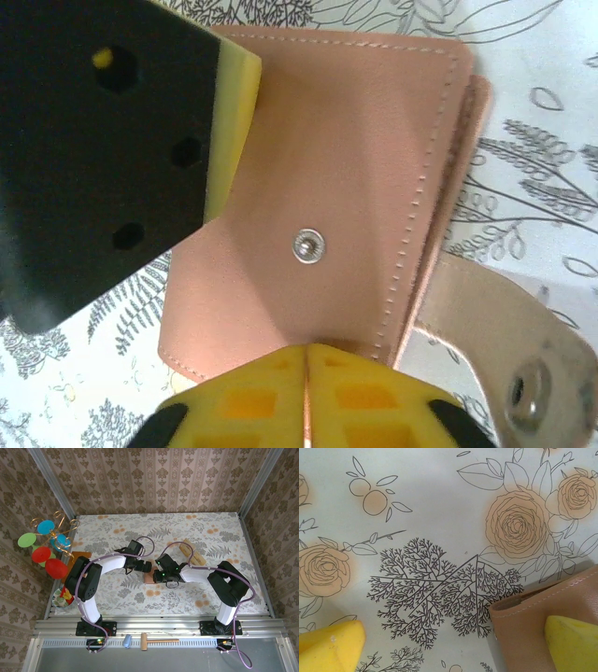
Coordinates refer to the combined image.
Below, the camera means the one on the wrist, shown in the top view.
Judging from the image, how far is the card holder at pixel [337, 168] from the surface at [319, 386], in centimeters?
About 4.8cm, straight-line.
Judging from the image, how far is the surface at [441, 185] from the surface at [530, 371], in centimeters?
About 4.5cm, straight-line.
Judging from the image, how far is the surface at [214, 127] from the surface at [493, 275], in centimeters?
About 7.0cm, straight-line.
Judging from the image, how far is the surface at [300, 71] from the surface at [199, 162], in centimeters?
About 4.1cm, straight-line.
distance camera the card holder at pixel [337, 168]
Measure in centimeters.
Somewhere near 8.8cm.
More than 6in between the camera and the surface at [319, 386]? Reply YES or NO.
NO.
